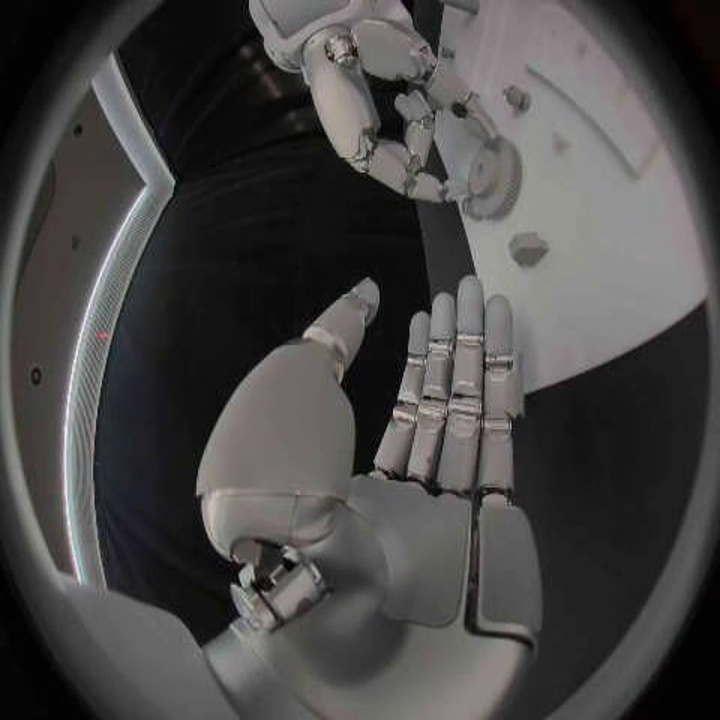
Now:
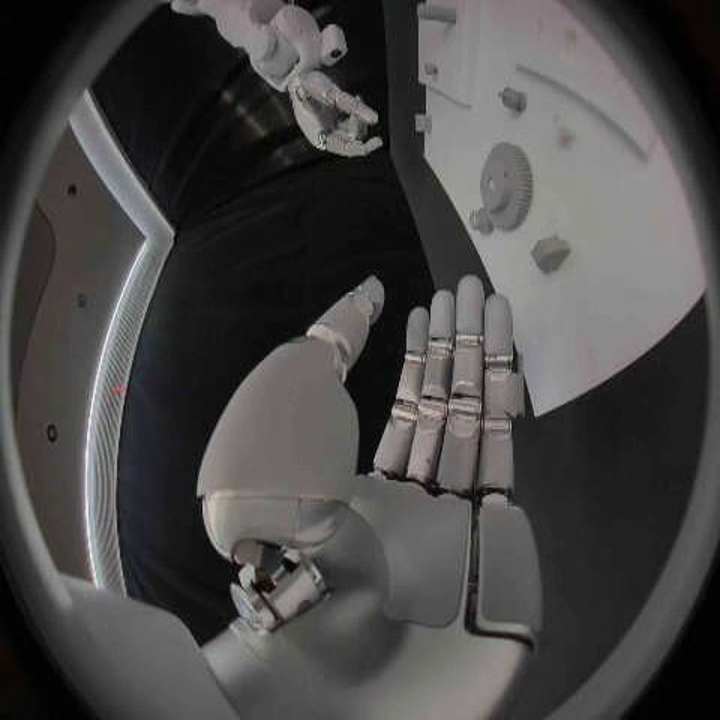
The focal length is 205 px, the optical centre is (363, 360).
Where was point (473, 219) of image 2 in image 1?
[464, 206]
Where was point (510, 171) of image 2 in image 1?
[500, 164]
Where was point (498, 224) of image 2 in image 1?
[485, 213]
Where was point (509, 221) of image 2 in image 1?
[494, 211]
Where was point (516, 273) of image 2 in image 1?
[497, 263]
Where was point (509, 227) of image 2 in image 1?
[494, 217]
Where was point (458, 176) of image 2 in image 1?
[456, 165]
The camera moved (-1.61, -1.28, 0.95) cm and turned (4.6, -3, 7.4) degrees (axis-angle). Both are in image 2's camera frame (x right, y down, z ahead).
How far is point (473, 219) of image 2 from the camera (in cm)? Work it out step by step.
In image 1: (464, 206)
Lens distortion: too large to triangulate
Depth ≈ 18.3 cm
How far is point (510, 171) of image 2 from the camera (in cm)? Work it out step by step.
In image 1: (500, 164)
Lens distortion: too large to triangulate
Depth ≈ 11.3 cm
